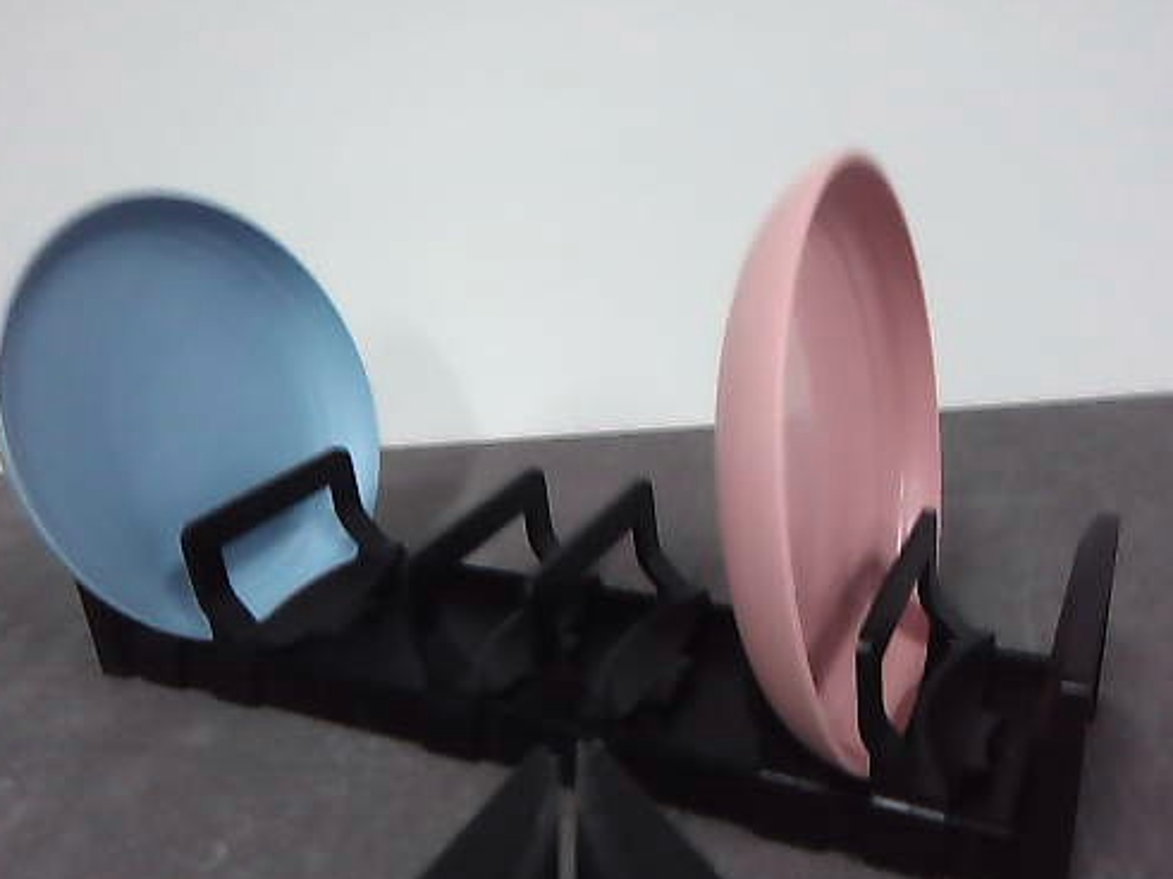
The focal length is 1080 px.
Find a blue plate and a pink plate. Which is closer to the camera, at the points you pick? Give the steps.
Blue plate: pixel (177, 361), depth ≈ 49.6 cm
Pink plate: pixel (825, 383), depth ≈ 38.7 cm
Comparison: 38.7 < 49.6
Closer: pink plate
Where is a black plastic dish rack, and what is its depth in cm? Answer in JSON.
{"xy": [450, 653], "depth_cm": 41.2}
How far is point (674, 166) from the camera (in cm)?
68.5
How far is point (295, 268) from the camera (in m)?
0.533
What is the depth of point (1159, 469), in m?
0.605
